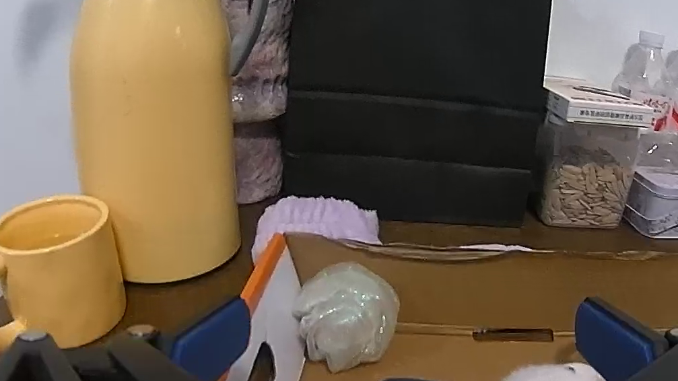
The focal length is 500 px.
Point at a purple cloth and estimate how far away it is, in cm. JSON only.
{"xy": [329, 217], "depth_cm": 38.1}
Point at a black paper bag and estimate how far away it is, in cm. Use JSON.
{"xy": [422, 7], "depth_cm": 46.0}
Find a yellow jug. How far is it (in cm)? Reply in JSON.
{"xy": [153, 59], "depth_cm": 30.9}
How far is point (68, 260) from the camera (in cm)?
25.5
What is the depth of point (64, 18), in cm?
53.7
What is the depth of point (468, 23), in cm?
46.3
